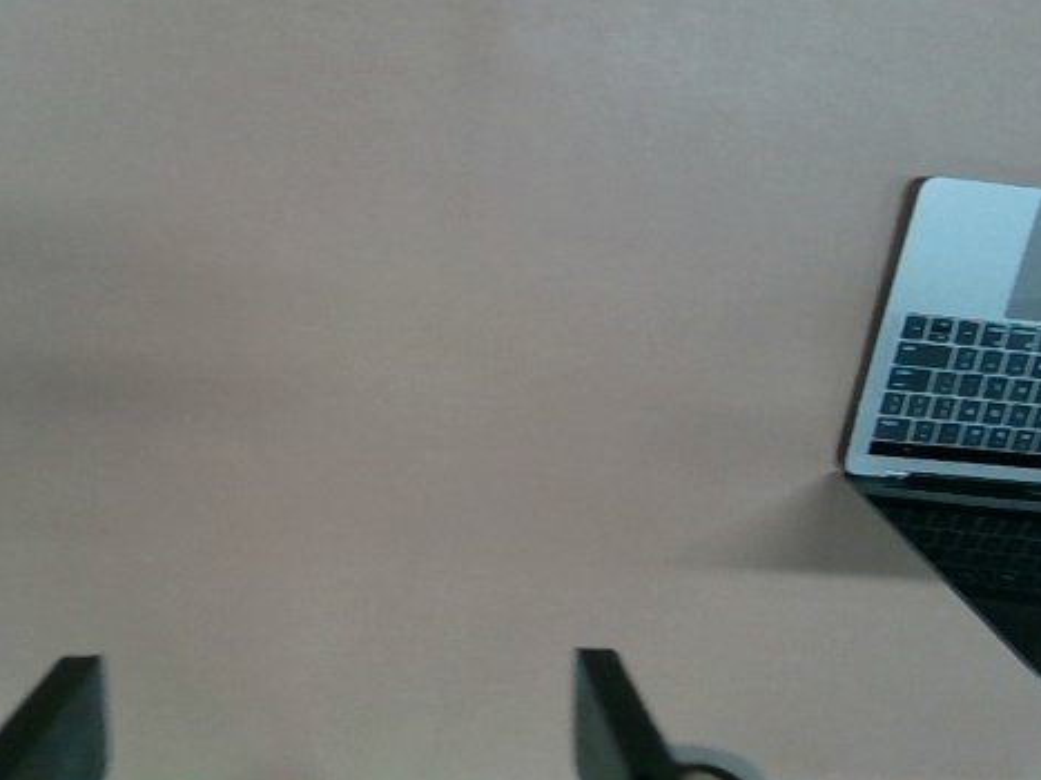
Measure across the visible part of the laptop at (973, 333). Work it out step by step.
Physical size ≈ 27.1 cm
Edges: (973, 181), (973, 607)
Size in pixels = 607 - 181 = 426 px
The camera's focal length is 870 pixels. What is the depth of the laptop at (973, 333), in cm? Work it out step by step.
Depth = focal length * physical size / size in pixels = 870 * 27.1 / 426 = 55.3 cm
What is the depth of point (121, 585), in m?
0.62
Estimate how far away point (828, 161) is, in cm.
55.4
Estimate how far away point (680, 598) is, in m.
0.64
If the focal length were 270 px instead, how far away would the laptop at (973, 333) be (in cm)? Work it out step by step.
Depth = focal length * physical size / size in pixels = 270 * 27.1 / 426 = 17.2 cm
